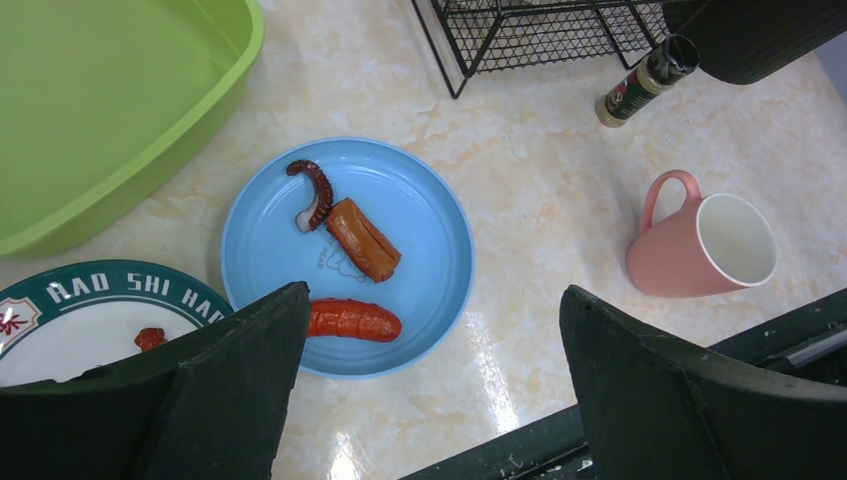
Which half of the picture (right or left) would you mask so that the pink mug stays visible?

left

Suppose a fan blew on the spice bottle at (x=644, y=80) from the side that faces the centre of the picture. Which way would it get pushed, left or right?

right

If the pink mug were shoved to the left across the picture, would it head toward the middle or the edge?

the middle

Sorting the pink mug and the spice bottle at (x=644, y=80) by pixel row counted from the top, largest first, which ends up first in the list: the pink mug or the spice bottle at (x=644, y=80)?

the pink mug

